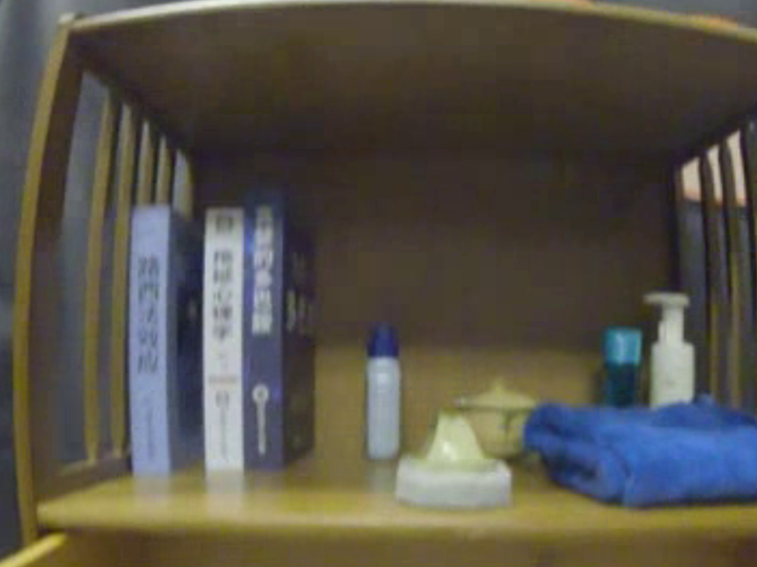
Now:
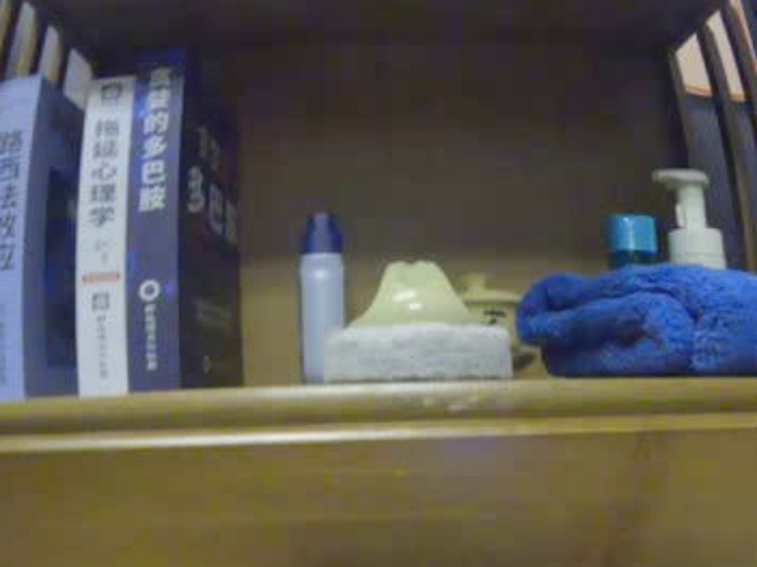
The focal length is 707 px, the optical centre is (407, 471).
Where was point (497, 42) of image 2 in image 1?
[532, 158]
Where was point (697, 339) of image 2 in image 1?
[627, 487]
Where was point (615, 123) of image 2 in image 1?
[625, 227]
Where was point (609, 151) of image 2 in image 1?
[618, 251]
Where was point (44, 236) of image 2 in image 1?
[176, 339]
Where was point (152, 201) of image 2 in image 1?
[261, 325]
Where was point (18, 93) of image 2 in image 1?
[152, 222]
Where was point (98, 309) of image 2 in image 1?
[220, 404]
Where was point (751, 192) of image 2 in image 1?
[722, 298]
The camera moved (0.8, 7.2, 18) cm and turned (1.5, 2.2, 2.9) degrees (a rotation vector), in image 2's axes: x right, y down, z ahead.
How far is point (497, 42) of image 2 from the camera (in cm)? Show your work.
In image 1: (532, 158)
Lens distortion: too large to triangulate
Estimated depth ~ 53.3 cm
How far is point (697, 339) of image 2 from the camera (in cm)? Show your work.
In image 1: (627, 487)
Lens distortion: too large to triangulate
Estimated depth ~ 25.2 cm
